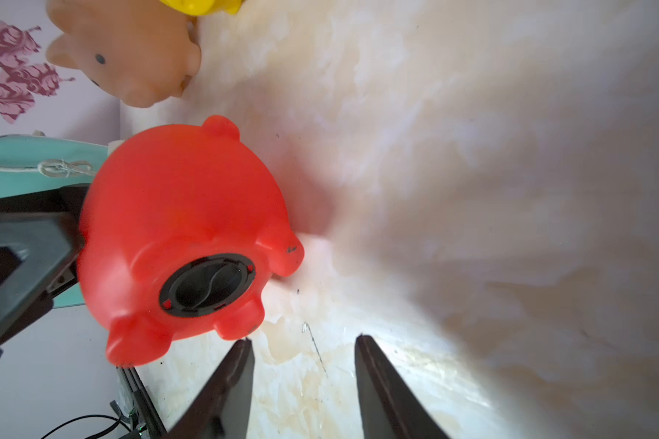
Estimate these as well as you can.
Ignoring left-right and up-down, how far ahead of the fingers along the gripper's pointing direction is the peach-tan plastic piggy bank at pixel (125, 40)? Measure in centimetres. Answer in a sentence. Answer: The forward offset of the peach-tan plastic piggy bank at pixel (125, 40) from the gripper's fingertips along the gripper's pointing direction is 18.2 cm.
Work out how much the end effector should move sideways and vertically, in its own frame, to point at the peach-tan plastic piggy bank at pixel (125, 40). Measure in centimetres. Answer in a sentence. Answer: Move the gripper 15.2 cm to the left and 11.6 cm up.
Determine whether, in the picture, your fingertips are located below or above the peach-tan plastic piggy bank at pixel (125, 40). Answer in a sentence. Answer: In the picture, the fingertips are below the peach-tan plastic piggy bank at pixel (125, 40).
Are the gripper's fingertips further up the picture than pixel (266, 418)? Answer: Yes.
